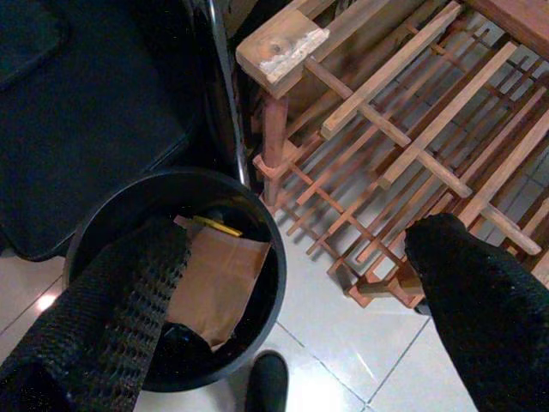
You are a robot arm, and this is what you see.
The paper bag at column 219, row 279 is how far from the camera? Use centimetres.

47.2cm

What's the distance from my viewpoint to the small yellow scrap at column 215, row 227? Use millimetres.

496mm

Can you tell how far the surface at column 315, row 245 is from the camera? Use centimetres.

62.3cm

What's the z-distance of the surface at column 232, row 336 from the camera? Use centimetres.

44.2cm

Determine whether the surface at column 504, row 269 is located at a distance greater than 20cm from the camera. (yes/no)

no

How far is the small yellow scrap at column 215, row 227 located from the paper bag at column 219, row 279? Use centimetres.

7.4cm

